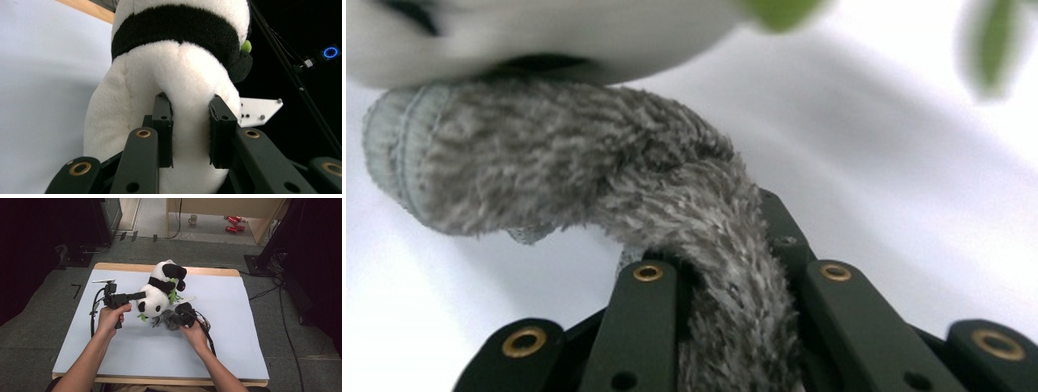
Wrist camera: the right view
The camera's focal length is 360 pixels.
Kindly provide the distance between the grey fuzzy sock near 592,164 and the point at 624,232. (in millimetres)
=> Looks like 17 millimetres.
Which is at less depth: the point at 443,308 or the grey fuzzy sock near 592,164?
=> The nearer one is the grey fuzzy sock near 592,164.
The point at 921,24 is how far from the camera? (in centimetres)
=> Somewhere near 18.1 centimetres.
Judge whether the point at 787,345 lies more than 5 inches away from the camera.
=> no
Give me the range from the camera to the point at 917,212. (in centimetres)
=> About 14.1 centimetres.
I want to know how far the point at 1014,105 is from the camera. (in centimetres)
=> 15.5 centimetres or so.
